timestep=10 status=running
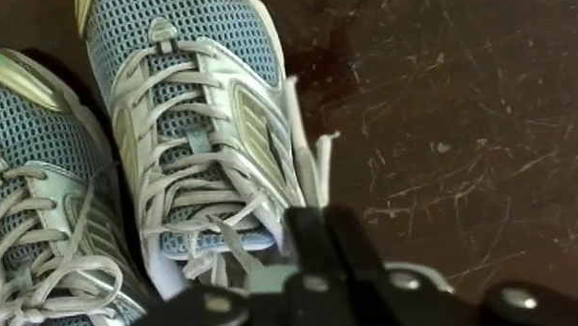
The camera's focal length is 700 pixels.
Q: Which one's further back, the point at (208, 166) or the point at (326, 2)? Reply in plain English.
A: The point at (326, 2) lies farther out.
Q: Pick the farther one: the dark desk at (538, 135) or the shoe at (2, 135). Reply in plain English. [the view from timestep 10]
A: the dark desk
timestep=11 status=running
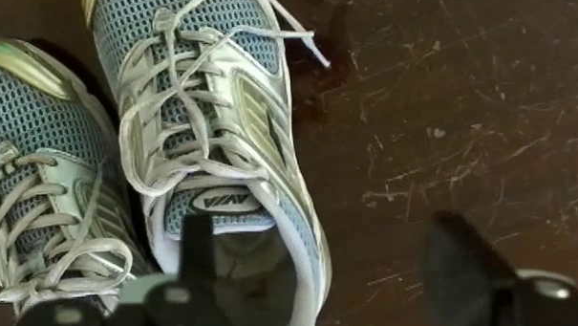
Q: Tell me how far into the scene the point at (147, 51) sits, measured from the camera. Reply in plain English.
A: About 35.6 centimetres.
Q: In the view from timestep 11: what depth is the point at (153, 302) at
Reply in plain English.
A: Its depth is about 12.1 centimetres.
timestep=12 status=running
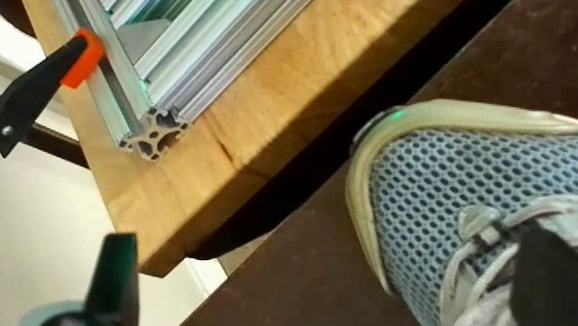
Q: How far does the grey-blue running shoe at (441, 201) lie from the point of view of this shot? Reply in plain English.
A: 25.9 centimetres.
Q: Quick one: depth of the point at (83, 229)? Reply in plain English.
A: Roughly 113.6 centimetres.
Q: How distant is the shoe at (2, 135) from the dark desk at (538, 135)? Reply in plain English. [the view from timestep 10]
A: Looks like 30.5 centimetres.
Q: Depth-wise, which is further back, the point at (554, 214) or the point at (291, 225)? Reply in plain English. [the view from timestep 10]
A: the point at (554, 214)
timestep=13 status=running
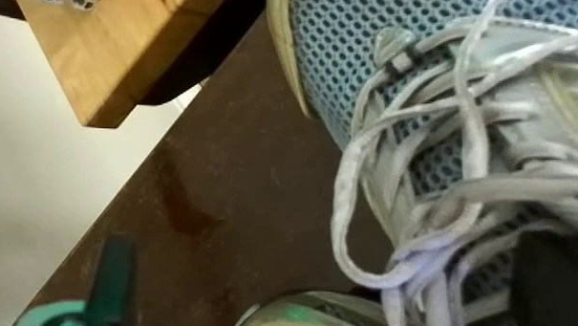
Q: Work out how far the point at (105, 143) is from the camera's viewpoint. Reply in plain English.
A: Estimated at 107.2 centimetres.
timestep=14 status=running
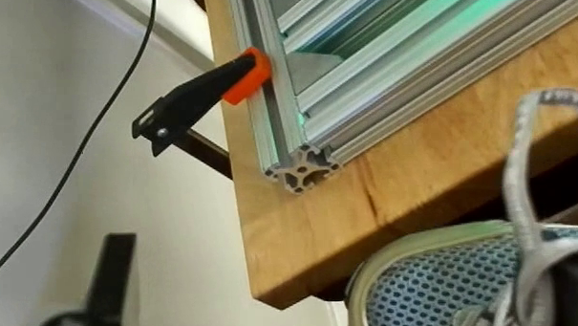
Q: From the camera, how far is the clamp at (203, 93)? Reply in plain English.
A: It's about 47.0 centimetres away.
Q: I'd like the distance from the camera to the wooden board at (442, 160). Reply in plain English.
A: Looks like 40.1 centimetres.
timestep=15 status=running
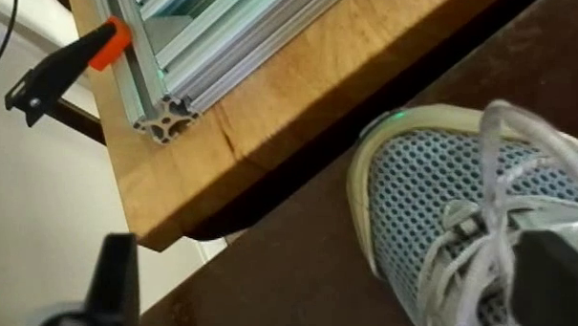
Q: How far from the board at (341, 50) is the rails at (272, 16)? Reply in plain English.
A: The distance is about 4.8 centimetres.
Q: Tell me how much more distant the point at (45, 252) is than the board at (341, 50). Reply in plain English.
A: Just about 53.8 centimetres.
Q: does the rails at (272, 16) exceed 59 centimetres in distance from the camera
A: No.
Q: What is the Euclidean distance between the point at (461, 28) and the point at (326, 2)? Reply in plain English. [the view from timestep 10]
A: Approximately 7.8 centimetres.
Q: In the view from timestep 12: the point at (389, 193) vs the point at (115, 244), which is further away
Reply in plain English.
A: The point at (389, 193) is the more distant one.
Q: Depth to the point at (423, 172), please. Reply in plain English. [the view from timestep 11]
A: It's about 44.7 centimetres away.
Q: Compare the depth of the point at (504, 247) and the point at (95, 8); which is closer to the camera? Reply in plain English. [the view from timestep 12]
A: The point at (504, 247) is in front.
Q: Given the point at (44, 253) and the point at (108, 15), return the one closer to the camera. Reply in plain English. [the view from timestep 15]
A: It's the point at (108, 15).
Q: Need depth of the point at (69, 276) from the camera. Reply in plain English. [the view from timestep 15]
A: Maybe 98.4 centimetres.
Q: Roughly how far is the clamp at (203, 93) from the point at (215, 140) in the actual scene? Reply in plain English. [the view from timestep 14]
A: Around 8.0 centimetres.
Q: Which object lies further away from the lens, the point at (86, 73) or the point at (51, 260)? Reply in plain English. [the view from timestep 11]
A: The more distant is the point at (86, 73).
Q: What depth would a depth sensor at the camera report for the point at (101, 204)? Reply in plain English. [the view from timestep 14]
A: Its depth is about 94.6 centimetres.
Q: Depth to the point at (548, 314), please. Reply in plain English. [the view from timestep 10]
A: Depth: 12.2 centimetres.
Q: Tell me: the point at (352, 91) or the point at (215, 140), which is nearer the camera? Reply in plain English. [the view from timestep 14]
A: The point at (352, 91) is closer to the camera.
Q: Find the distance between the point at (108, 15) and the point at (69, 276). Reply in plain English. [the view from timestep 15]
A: approx 56.5 centimetres
